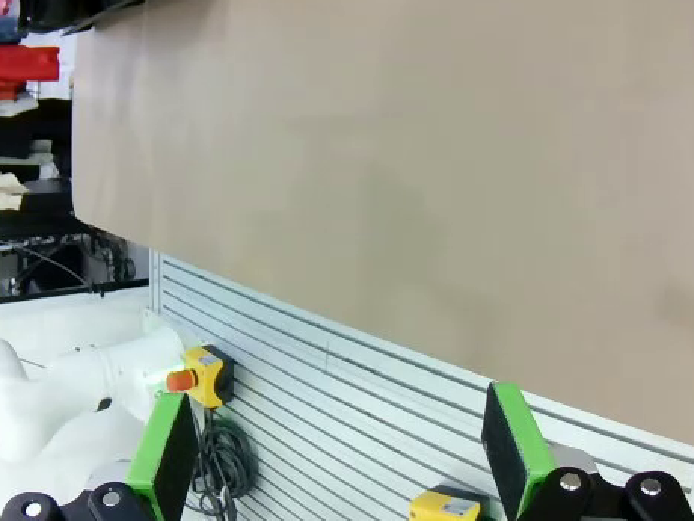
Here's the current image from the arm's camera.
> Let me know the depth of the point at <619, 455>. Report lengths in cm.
45.1 cm.
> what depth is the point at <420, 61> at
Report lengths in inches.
15.7 in.
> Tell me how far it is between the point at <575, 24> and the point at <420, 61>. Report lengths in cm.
12.8 cm.
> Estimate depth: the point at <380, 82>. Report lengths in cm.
42.8 cm.
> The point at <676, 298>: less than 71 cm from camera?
Yep.
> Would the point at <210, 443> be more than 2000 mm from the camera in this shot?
Nope.
